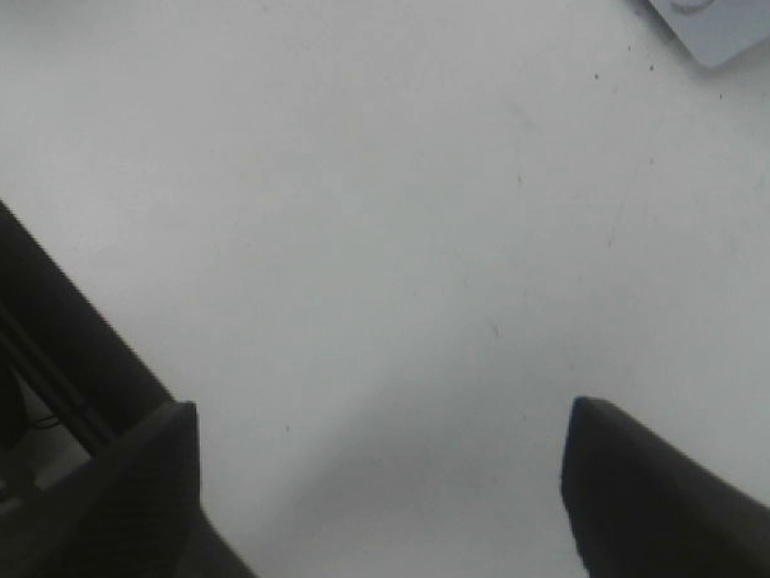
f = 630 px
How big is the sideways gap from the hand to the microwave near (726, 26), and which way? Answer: Right by 17.1 cm
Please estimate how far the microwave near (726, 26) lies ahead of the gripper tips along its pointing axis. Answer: 22.9 cm
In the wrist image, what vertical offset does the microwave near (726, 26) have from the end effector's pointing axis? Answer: Up by 7.6 cm
